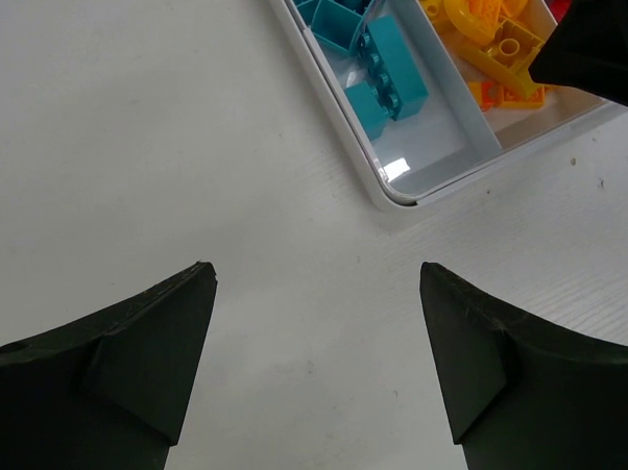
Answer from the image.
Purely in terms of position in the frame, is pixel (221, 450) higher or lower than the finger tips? Lower.
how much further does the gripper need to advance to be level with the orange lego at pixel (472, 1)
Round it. 22 cm.
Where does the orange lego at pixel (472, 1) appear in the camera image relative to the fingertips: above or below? Above.
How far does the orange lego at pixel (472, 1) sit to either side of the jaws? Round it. 10 cm right.
